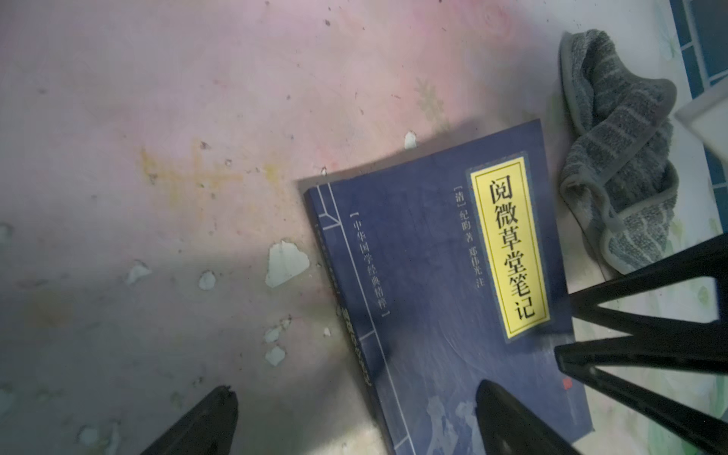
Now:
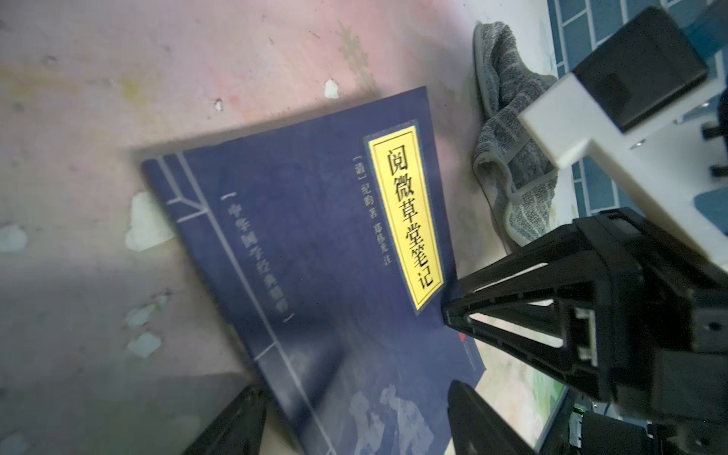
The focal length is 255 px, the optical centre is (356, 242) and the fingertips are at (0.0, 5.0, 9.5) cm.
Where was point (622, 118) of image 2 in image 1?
out of view
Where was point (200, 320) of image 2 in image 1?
[310, 340]
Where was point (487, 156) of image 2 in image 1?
[577, 179]
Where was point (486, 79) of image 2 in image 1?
[576, 93]
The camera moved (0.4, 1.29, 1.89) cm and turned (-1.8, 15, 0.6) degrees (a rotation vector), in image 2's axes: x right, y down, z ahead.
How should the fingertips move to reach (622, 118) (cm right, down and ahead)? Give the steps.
In image 1: out of view, so can't triangulate
Depth ≈ 9.2 cm
Right of the camera ≈ 9.6 cm
Down from the camera ≈ -4.2 cm
From the fingertips = (right, down, depth) − fingertips = (9.6, -4.2, 9.2) − (0.0, 5.0, 9.5) = (9.6, -9.2, -0.3) cm
Would the fingertips close on that exact spot? no
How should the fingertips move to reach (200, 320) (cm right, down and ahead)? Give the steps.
In image 1: (310, 340)
Lens distortion: small
With the camera's turn undone = (310, 340) rotated by (1.8, -15, -0.6) degrees = (238, 340)
Shift in x = 238 − 200 = 38 px
Pixels from centre = 238 − 356 = -118 px
Depth = (focal length × move right − pixels from centre × move ahead) ÷ shift = (255 × 0.4 − (-118) × 1.89) ÷ 38 = (102 − (-223.02)) ÷ 38 = 325.02 ÷ 38 = 8.6 cm
Right of the camera ≈ -5.2 cm
Down from the camera ≈ 2.4 cm
From the fingertips = (right, down, depth) − fingertips = (-5.2, 2.4, 8.6) − (0.0, 5.0, 9.5) = (-5.2, -2.6, -0.9) cm
Would the fingertips close on that exact spot? no
